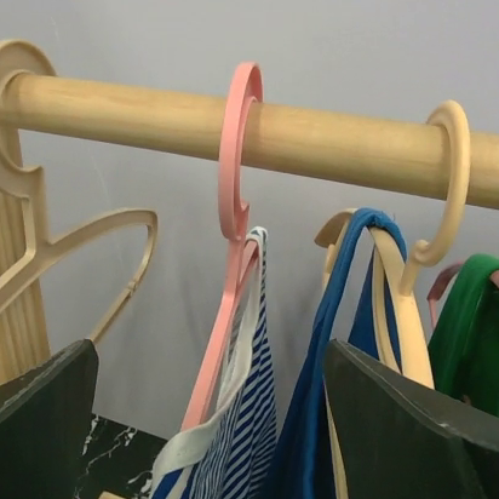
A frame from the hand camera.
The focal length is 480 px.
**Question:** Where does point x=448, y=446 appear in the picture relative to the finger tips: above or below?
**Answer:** Below.

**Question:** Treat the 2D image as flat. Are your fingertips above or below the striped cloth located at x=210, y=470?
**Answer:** Above.

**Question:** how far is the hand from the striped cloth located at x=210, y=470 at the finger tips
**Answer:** 7.7 centimetres.

